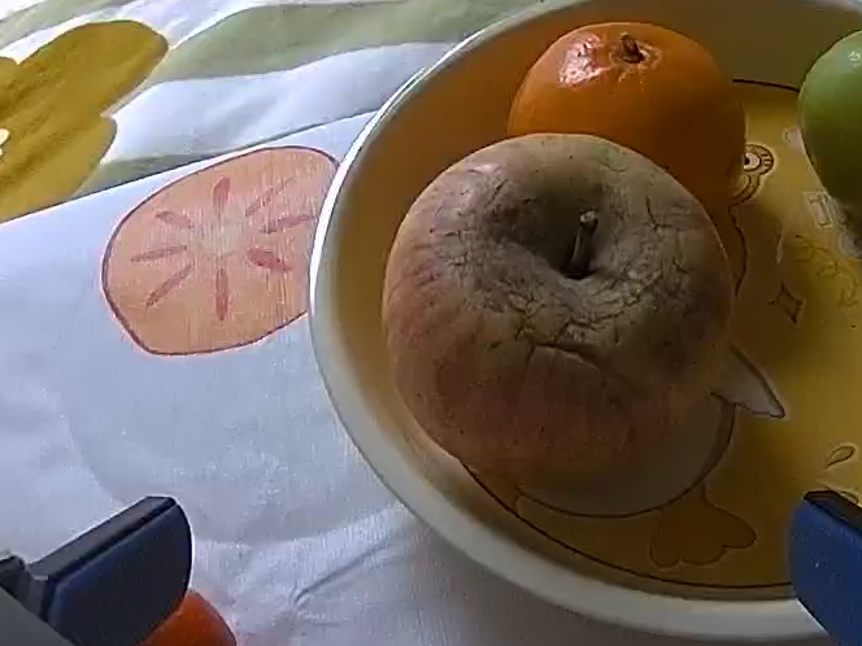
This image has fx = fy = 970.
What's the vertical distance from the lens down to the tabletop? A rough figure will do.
20 cm.
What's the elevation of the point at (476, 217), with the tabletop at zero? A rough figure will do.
7 cm.
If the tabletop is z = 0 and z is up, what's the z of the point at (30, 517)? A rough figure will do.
0 cm.
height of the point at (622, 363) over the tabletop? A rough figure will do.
6 cm.
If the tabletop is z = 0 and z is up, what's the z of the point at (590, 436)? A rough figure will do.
5 cm.
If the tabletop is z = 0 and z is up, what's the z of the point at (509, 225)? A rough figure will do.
7 cm.
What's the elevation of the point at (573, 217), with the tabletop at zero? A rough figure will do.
6 cm.
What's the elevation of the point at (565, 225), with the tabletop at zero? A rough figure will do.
6 cm.
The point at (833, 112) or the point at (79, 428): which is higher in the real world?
The point at (833, 112).
